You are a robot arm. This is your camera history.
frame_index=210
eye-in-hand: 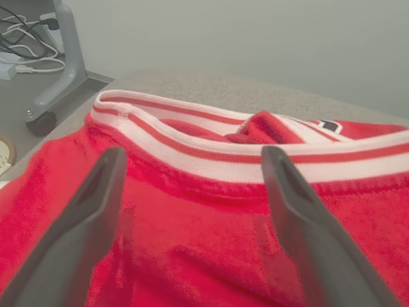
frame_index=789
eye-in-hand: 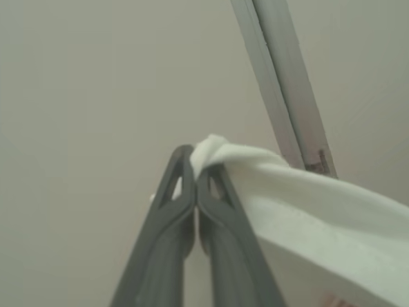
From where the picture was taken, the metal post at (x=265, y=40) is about 16.5in away.
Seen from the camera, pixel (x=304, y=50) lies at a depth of 17.0in.
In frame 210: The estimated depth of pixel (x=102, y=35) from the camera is 27.6in.
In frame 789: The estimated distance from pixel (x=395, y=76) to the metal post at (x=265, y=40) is 8.2in.
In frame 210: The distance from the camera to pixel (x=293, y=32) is 21.4in.
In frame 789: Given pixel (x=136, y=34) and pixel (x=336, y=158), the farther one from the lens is pixel (x=336, y=158).
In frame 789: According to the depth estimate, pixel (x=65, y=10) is 13.3in from the camera.
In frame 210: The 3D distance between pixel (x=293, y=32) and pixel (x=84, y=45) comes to 18.3in.
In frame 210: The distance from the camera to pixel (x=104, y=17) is 26.3in.
